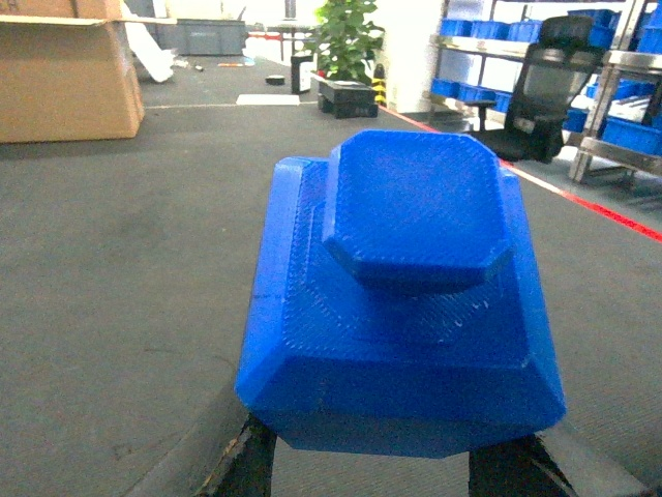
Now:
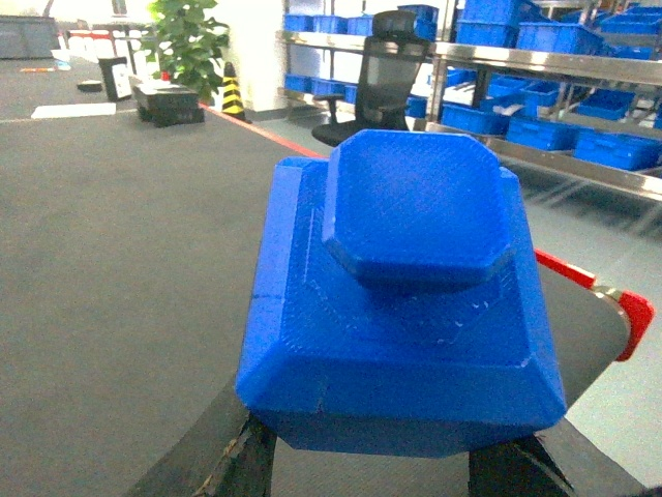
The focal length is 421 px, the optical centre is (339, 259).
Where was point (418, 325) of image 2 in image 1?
on the gripper
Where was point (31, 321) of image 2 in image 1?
hidden
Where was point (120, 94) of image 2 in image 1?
[302, 88]
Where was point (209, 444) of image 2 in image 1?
on the gripper
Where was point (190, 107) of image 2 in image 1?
[368, 102]
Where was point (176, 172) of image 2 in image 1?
hidden
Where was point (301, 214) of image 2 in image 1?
moved
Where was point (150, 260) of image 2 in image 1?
hidden
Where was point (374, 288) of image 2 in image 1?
on the gripper
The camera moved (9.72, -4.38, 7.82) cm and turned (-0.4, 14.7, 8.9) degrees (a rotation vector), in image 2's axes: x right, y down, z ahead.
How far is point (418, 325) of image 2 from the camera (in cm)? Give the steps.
Same point in image 1: it moves with the camera, so can't triangulate
Depth ≈ 6.4 cm
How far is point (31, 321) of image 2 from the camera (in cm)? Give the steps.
Same point in image 1: hidden, so can't triangulate
Depth ≈ 42.8 cm
